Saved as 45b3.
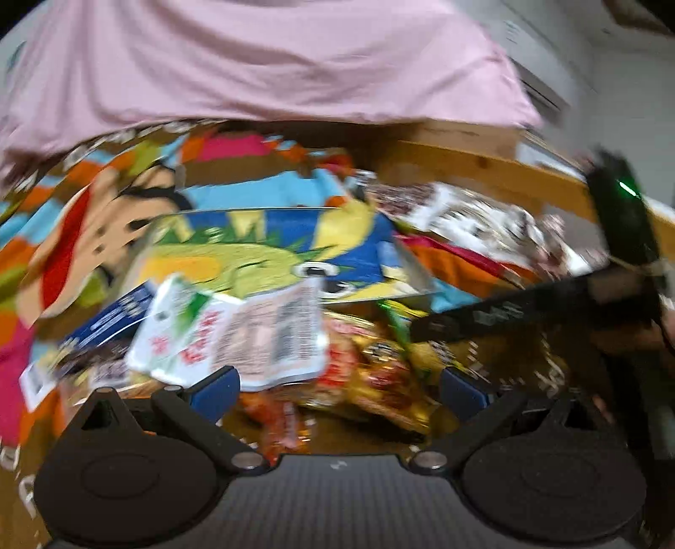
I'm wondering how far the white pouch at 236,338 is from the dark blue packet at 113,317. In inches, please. Best guess: 4.9 inches.
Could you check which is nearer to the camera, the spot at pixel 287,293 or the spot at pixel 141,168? It's the spot at pixel 287,293.
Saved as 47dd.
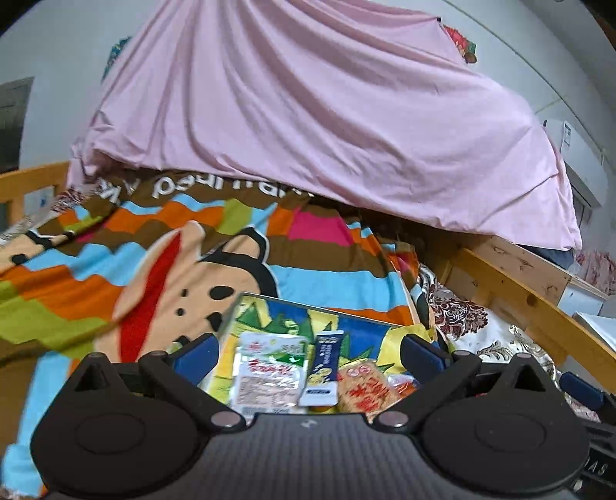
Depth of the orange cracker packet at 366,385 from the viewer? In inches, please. 13.6 inches from the camera.
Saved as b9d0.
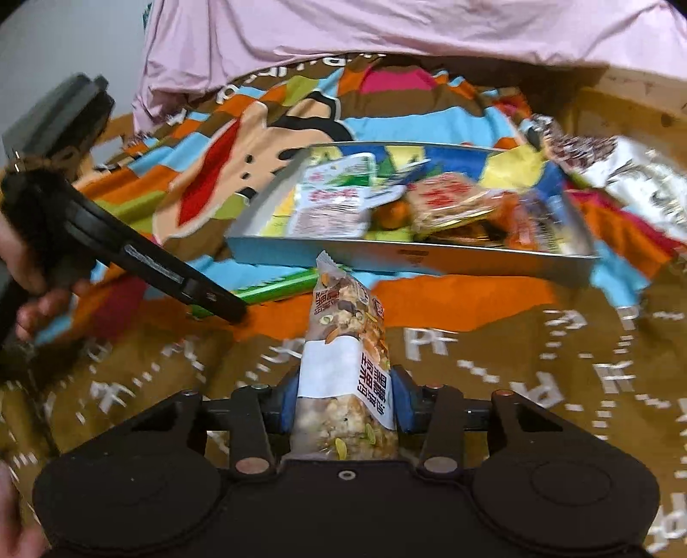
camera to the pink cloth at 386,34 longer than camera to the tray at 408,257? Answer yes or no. yes
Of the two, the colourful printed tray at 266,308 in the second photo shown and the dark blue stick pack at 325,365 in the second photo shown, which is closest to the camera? The dark blue stick pack is closer.
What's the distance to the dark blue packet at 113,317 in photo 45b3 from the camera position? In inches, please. Its depth is about 8.9 inches.
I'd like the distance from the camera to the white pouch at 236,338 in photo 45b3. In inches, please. Roughly 8.9 inches from the viewpoint.
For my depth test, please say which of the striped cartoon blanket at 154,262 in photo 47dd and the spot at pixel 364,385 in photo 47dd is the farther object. That's the striped cartoon blanket at 154,262 in photo 47dd.
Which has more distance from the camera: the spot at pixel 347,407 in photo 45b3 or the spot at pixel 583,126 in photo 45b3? the spot at pixel 583,126 in photo 45b3
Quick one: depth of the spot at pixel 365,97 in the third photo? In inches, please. About 19.4 inches.
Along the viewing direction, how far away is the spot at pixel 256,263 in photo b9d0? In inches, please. Estimated at 12.2 inches.
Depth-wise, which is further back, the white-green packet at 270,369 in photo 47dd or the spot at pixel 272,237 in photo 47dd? The spot at pixel 272,237 in photo 47dd is more distant.
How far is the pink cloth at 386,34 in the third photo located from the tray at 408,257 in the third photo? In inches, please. Estimated: 22.3 inches.
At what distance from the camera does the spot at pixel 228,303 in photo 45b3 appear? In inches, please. 10.3 inches.
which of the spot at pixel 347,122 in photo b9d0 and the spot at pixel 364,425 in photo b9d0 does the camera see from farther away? That would be the spot at pixel 347,122 in photo b9d0.
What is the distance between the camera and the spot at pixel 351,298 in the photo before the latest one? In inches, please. Looks like 21.5 inches.
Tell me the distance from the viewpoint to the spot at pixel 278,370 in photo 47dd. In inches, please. 14.4 inches, roughly.
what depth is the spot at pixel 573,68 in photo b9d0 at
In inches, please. I'd say 17.0 inches.
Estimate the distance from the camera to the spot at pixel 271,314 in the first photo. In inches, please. I'd say 9.4 inches.
